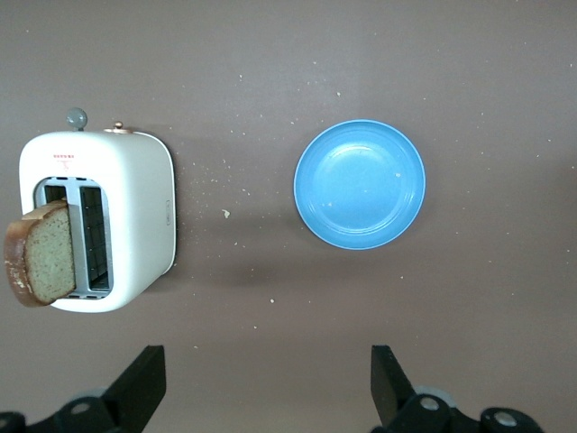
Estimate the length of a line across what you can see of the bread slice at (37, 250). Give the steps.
Real span: about 10.3 cm
Edges: (33, 210), (44, 305)
Span in the image = sqrt((44 - 33)^2 + (305 - 210)^2) = 96 px
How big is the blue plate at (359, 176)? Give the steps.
Real span: about 19.8 cm
Edges: (294, 184), (425, 184)
Span in the image = 425 - 294 = 131 px
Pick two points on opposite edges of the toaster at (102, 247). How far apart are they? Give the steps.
Real span: about 21.5 cm
Edges: (92, 132), (108, 311)
Span in the image = sqrt((108 - 92)^2 + (311 - 132)^2) = 180 px
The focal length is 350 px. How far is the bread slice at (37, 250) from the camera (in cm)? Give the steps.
Depth = focal length * real span / span in the image = 350 * 10.3 / 96 = 37.6 cm
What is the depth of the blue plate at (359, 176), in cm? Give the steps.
Depth = focal length * real span / span in the image = 350 * 19.8 / 131 = 52.9 cm
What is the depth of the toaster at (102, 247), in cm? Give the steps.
Depth = focal length * real span / span in the image = 350 * 21.5 / 180 = 41.8 cm
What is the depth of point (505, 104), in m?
0.52
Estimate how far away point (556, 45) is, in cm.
50.5
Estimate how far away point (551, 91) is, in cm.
51.9
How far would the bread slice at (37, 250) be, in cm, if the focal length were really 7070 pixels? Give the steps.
Depth = focal length * real span / span in the image = 7070 * 10.3 / 96 = 758.6 cm
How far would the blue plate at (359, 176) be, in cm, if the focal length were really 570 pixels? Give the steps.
Depth = focal length * real span / span in the image = 570 * 19.8 / 131 = 86.2 cm
